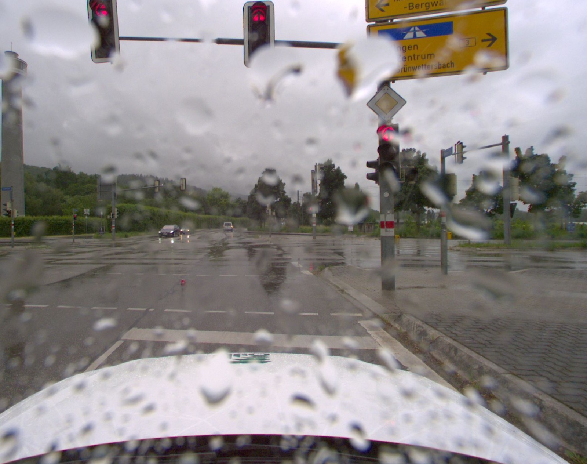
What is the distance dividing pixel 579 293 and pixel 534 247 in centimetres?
1196

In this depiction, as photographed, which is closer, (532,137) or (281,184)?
(532,137)

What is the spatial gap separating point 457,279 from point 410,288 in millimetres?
2118

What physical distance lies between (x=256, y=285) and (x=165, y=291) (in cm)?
209

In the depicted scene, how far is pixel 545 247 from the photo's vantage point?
18.9 metres

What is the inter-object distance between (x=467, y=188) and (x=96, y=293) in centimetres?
4974

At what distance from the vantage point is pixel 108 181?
118 feet

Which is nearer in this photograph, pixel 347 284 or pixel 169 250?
pixel 347 284

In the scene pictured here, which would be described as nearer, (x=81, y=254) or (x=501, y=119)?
(x=501, y=119)

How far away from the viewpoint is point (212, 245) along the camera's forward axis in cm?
2203

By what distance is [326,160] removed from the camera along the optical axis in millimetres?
46545

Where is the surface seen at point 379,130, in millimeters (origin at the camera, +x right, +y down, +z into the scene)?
(1707, -2113, 7787)

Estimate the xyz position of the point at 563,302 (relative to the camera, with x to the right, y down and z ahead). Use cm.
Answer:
(467, 121, 726)

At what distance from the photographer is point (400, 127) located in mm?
7972

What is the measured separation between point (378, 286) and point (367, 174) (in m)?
2.45

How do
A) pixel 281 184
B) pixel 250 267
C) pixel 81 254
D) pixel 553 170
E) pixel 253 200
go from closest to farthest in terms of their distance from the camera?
pixel 250 267 < pixel 81 254 < pixel 553 170 < pixel 281 184 < pixel 253 200

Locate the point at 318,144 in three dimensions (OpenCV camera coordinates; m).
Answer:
(0.50, -1.96, 8.22)

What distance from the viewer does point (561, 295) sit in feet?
26.1

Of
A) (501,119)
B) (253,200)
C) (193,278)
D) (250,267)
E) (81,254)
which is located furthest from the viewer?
(253,200)

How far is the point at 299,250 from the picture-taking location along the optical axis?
18.1m

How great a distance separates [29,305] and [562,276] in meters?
12.5

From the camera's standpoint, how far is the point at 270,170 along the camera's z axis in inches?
2145

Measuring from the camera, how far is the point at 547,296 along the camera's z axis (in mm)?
7696
